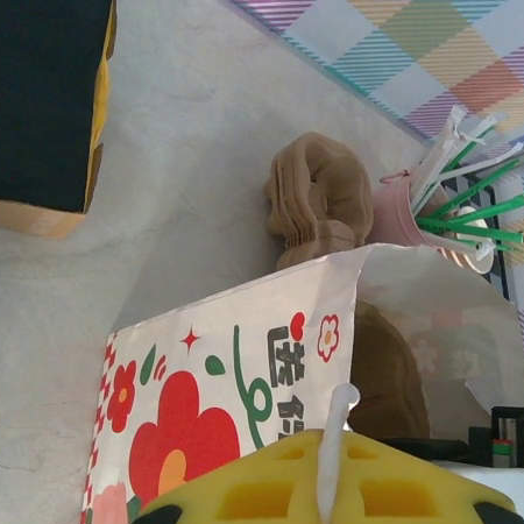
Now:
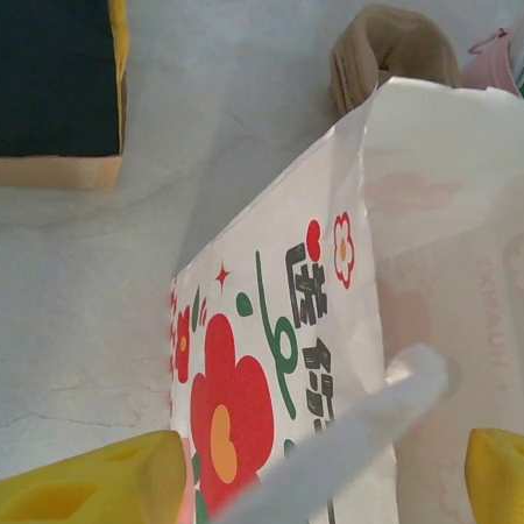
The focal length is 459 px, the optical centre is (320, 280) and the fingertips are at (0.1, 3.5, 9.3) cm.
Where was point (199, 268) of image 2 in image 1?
[157, 329]
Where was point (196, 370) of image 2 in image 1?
[142, 420]
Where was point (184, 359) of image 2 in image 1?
[123, 409]
